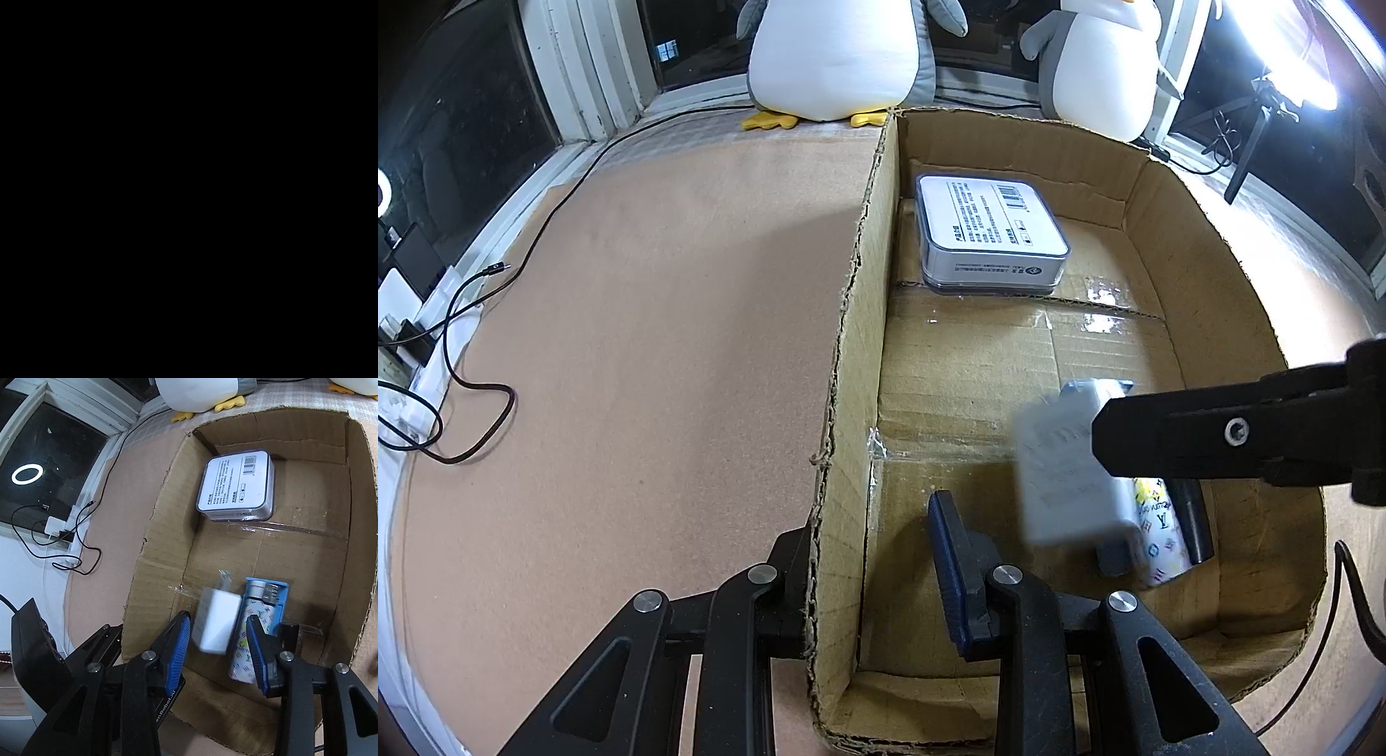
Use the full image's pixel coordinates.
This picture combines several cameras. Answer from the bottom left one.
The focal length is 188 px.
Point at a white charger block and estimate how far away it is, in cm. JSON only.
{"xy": [217, 622], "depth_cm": 14.0}
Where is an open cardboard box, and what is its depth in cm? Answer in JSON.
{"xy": [365, 531], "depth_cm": 8.8}
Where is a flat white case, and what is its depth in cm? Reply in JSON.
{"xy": [236, 485], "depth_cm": 15.5}
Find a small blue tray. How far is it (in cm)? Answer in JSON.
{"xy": [280, 596], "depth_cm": 14.2}
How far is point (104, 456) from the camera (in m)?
0.41
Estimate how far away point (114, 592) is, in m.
0.28
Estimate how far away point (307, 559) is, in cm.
14.4
